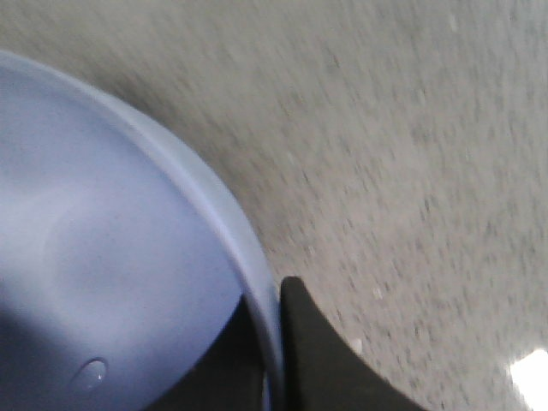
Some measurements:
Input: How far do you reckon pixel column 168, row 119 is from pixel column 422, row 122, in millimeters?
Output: About 150 mm
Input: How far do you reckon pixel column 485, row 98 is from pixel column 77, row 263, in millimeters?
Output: About 220 mm
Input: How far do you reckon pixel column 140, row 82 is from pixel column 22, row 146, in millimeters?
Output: About 139 mm
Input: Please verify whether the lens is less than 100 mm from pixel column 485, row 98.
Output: No
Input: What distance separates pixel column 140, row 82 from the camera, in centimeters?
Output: About 26.3 cm
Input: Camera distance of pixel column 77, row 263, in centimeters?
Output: About 14.9 cm
